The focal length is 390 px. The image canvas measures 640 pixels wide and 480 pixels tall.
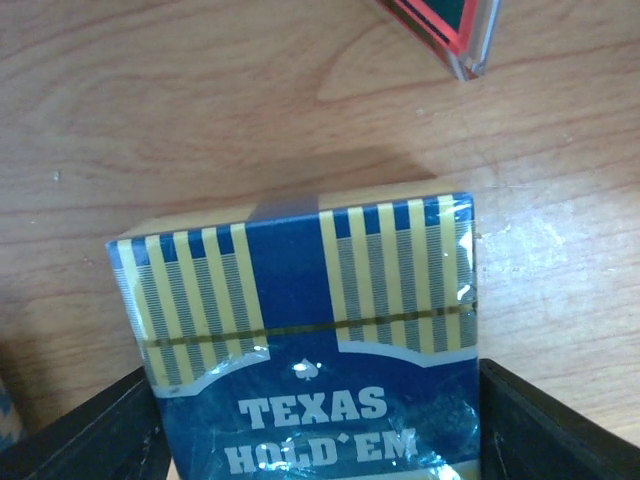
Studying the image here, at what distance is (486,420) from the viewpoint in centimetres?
8.0

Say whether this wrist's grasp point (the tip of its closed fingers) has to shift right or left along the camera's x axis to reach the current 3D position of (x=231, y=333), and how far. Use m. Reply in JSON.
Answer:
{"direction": "left", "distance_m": 0.017}

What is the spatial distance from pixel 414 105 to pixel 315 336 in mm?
51

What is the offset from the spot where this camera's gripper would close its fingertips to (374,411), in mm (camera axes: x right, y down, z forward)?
(10, -2, -20)

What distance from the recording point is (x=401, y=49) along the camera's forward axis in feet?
0.255

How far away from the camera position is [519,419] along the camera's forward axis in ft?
0.225

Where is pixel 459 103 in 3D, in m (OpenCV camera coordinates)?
(0.030, -0.028, 0.081)

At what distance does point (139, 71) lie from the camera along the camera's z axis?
79 millimetres

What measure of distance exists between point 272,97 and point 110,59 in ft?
0.110

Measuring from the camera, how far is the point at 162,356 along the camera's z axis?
7.3 centimetres

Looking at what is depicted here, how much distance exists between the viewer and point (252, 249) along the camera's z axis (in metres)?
0.067

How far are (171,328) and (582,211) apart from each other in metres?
0.090

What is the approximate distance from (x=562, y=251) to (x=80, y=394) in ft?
0.408

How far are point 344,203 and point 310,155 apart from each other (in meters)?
0.018

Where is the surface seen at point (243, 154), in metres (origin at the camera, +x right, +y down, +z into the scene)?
(-0.016, -0.019, 0.084)

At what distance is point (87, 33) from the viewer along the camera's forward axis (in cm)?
7.7

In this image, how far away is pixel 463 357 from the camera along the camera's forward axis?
0.238 ft

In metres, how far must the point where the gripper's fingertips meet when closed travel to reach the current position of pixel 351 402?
0.022

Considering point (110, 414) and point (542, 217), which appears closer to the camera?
point (110, 414)

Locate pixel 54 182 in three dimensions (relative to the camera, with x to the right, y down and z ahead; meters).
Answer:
(-0.058, -0.013, 0.086)

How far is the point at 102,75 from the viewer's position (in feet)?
0.261
